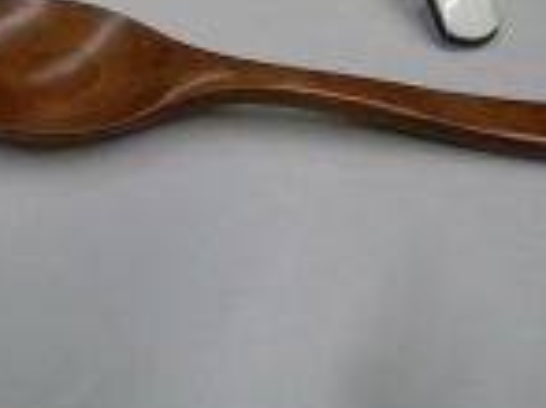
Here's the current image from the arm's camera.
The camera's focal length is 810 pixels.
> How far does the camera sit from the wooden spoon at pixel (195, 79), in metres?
Around 0.17 metres.
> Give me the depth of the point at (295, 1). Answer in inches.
Around 8 inches.
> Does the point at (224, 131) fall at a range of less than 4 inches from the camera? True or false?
False.
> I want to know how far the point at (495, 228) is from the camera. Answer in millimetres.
Around 174 millimetres.
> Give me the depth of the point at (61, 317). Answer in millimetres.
Around 143 millimetres.
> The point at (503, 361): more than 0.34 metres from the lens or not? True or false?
False.
